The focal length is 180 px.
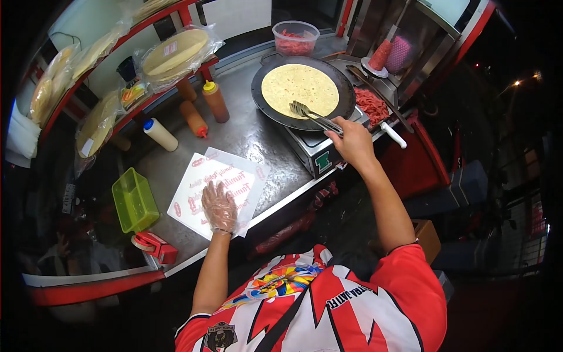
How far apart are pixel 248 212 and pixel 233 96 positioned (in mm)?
508

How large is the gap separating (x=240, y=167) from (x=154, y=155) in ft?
1.33

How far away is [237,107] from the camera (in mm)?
702

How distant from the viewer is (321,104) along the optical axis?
1.683ft

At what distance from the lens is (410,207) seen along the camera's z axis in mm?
1059

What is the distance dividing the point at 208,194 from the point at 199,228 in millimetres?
123

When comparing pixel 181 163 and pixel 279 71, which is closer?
pixel 279 71

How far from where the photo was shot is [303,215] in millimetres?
1034

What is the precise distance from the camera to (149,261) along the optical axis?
488mm

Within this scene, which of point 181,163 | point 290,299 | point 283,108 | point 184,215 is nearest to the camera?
point 290,299

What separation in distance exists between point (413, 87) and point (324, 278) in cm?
83.0

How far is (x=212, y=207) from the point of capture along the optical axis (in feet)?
1.70

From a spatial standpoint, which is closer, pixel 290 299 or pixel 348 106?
pixel 290 299

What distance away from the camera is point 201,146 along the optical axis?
0.65 metres

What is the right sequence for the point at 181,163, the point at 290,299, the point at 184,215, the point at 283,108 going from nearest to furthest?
the point at 290,299, the point at 283,108, the point at 184,215, the point at 181,163

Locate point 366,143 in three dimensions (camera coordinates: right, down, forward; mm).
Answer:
(189, -77, 357)

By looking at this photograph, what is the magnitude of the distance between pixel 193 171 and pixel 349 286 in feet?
1.96

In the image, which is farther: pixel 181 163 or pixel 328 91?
pixel 181 163

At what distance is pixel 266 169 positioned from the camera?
61.3 cm

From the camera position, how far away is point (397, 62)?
1.869 ft

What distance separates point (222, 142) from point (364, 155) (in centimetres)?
49.9

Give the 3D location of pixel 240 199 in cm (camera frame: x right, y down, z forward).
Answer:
(-13.0, 6.9, 58.3)

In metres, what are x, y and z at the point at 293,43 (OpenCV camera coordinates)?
(0.061, -0.611, 0.650)
